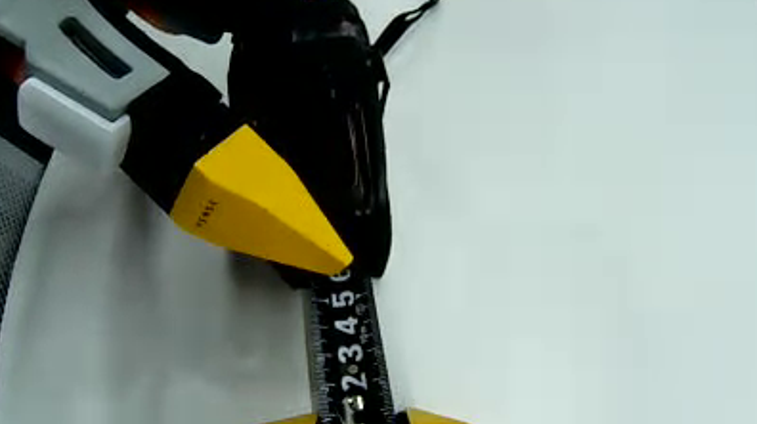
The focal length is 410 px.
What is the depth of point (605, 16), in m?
0.255
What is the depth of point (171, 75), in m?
0.102
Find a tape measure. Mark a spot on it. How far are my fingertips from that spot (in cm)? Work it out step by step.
Where the fingertips would meet: pixel (374, 399), depth ≈ 12.5 cm
Tape measure: pixel (354, 409), depth ≈ 10.9 cm
Forward = object depth - fingertip depth = 10.9 - 12.5 = -1.6 cm
Right of the fingertips ≈ -0.6 cm
Down from the fingertips ≈ -0.5 cm
Straight-line distance = √(forward² + right² + down²) = √((-1.6)² + (-0.6)² + (-0.5)²) = 1.8 cm
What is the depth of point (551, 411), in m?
0.121
